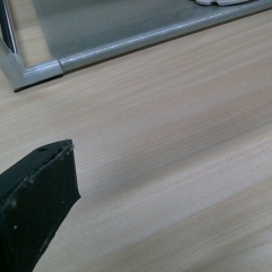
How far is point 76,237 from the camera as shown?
13.1 cm

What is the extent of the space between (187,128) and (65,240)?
0.093 m

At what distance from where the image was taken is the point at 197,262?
116 millimetres

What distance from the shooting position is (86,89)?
182 mm

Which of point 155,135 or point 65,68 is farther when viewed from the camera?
point 65,68

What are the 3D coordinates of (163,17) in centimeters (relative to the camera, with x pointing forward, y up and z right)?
(20.9, 10.2, 2.4)

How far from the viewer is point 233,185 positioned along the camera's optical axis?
0.133 meters

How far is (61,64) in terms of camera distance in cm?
18.7

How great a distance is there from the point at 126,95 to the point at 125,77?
0.057 feet

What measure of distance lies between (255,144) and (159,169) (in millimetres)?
62

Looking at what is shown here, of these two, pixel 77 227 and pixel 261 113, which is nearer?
pixel 77 227

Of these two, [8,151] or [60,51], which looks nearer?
[8,151]

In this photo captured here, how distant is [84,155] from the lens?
0.509 ft

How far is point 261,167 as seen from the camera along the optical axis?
0.137 m

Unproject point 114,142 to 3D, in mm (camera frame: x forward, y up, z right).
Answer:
(158, -4, -12)

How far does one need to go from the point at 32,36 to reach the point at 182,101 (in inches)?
5.51

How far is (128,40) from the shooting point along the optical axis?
19.5 cm
